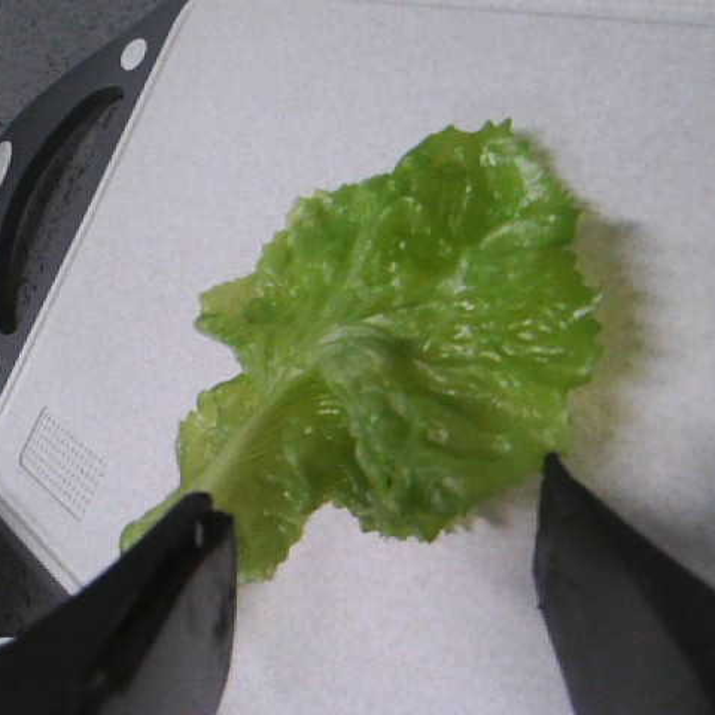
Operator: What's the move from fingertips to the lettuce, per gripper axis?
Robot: right: 8 millimeters, up: 11 millimeters, forward: 71 millimeters
